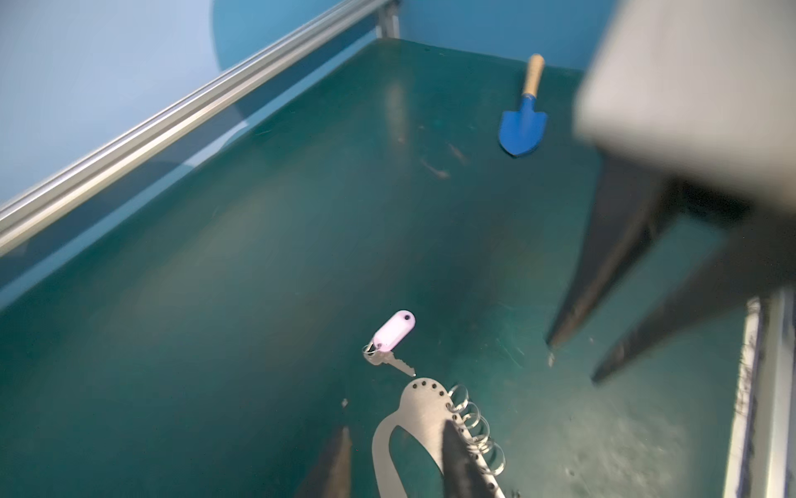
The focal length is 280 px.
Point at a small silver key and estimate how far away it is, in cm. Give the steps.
Location: (379, 357)
Opposite edges: (363, 352), (410, 366)
Span in pixels = √((410 - 363)² + (366 - 352)²) = 49 px
Physical span ≈ 4.7 cm
Depth = focal length × physical span / span in pixels = 280 × 4.7 / 49 = 26.9 cm
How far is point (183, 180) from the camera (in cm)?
45.5
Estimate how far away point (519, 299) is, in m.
0.284
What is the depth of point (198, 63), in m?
0.421
